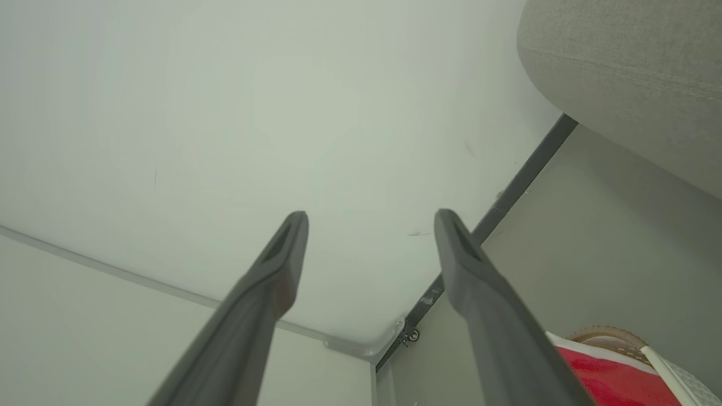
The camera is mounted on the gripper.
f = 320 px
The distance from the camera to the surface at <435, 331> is 36.6 inches.
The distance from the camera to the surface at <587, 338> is 14.7 inches.
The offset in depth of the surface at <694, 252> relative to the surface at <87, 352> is -11.6 inches.
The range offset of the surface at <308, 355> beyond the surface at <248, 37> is 12.7 inches.
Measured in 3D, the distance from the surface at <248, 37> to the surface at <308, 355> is 34.7 inches.
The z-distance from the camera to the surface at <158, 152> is 30.6 inches.
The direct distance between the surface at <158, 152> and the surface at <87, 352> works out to 20.9 inches.
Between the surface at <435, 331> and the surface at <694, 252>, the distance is 25.1 inches.
